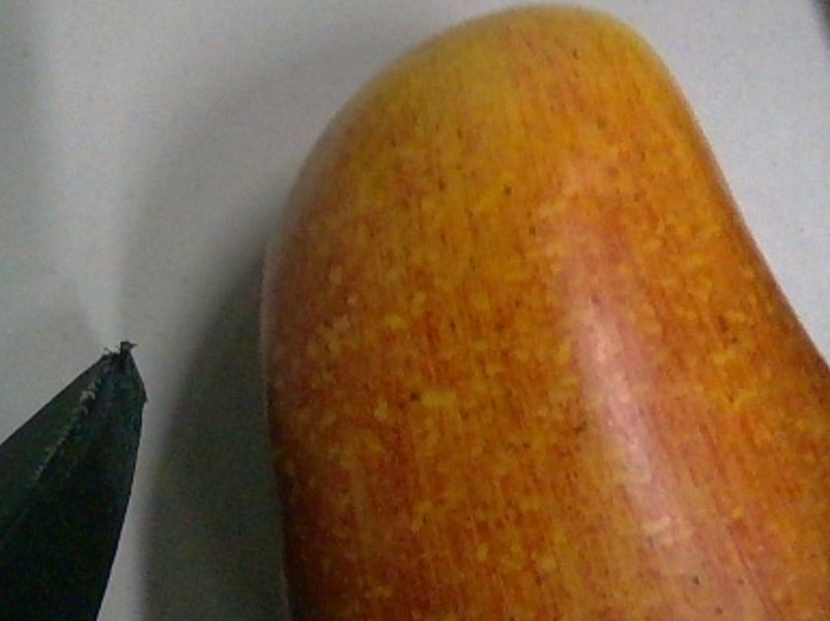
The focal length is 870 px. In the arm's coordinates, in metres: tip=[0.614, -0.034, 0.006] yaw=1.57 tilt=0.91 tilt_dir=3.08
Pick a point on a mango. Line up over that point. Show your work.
Mango: at (566, 366)
Spot straight below the gripper: (490, 383)
Gap right in the picture ~ 0.001 m
Gap up in the picture ~ -0.004 m
Picture right, in the arm's axes = (cos(yaw), sin(yaw)) = (cos(1.57), sin(1.57)) = (0.001, 1.000)
Picture up, in the arm's axes = (-sin(yaw), cos(yaw)) = (-1.000, 0.001)
Move = gap right * picture right + gap up * picture up = 0.001 * (0.001, 1.000) + (-0.004) * (-1.000, 0.001) = (0.004, 0.001) m
Goal = tip + move = (0.614, -0.034) + (0.004, 0.001) = (0.618, -0.033) m
Length of the move = sqrt(0.004**2 + 0.001**2) = 0.004 m
Lined up already (within 0.02 m)? 0.004 < 0.02, so yes
